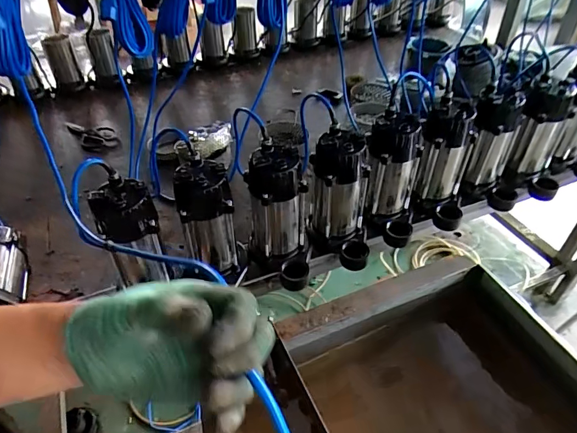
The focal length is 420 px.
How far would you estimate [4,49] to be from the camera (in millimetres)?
669

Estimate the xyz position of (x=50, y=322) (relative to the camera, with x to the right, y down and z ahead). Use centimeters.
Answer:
(-18.2, 8.1, 32.0)

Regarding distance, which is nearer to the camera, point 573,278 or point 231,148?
point 231,148

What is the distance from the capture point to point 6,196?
103.7 cm

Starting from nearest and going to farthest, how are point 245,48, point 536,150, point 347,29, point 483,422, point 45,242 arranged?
point 483,422, point 45,242, point 536,150, point 245,48, point 347,29

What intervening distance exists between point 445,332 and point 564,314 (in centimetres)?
117.8

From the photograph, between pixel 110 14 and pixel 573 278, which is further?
pixel 573 278

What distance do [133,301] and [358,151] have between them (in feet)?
1.739

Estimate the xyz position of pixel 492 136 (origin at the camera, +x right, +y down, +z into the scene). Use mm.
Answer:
(423, -167, 888)

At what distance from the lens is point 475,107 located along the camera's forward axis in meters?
0.828

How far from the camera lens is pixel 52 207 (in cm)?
108.8

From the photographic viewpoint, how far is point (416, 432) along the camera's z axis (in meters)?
0.749

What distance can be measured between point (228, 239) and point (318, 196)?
0.190 m

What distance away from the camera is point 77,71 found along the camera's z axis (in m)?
1.313

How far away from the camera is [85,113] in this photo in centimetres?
131.6

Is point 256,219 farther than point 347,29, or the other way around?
point 347,29

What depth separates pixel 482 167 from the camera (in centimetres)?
95.5

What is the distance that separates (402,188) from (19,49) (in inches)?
28.79

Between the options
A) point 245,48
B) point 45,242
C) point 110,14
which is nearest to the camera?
point 110,14

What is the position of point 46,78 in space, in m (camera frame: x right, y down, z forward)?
(-0.761, -0.433, 1.315)

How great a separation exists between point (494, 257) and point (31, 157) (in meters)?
1.898

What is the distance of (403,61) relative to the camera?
132.8cm

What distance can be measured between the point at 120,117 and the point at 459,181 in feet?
3.245
